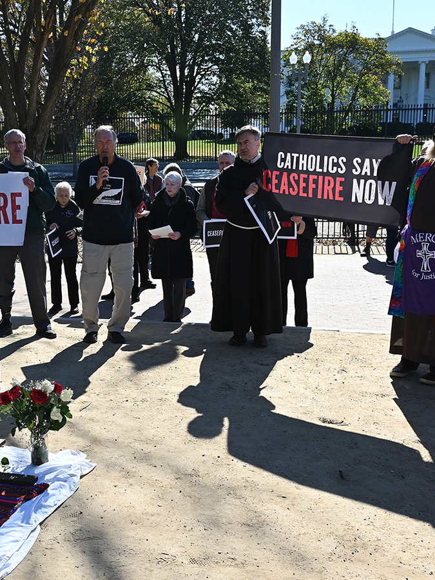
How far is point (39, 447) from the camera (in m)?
4.227
